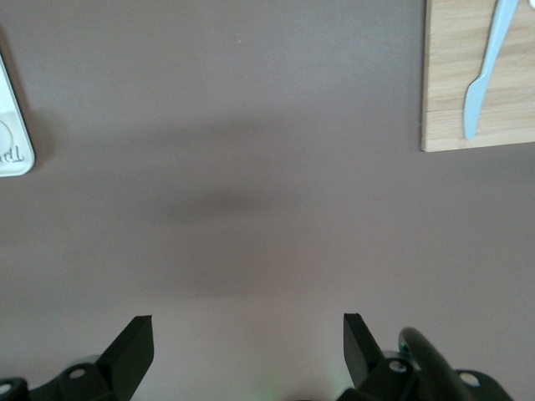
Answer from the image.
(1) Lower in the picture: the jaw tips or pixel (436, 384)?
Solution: Pixel (436, 384).
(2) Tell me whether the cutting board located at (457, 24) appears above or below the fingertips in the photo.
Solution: Above.
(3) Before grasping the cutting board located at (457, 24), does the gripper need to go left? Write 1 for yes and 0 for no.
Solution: 0
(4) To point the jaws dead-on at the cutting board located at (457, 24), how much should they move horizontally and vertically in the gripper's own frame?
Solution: 9.7 in right / 9.8 in up.
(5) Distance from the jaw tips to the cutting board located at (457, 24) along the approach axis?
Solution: 10.2 in forward.
